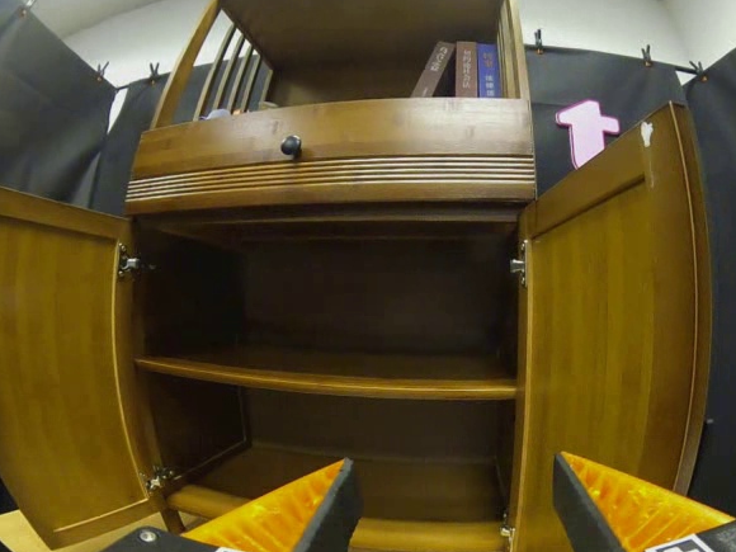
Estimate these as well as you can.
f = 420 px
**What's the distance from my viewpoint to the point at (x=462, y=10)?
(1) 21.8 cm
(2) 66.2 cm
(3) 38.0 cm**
2

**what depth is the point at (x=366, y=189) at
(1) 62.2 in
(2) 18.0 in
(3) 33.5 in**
2

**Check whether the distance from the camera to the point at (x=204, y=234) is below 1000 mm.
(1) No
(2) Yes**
2

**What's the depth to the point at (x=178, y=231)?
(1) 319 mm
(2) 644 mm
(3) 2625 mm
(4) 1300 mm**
2

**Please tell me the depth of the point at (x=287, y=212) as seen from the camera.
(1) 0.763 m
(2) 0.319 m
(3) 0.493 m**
3

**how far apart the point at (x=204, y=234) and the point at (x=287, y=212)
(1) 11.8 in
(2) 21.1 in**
1

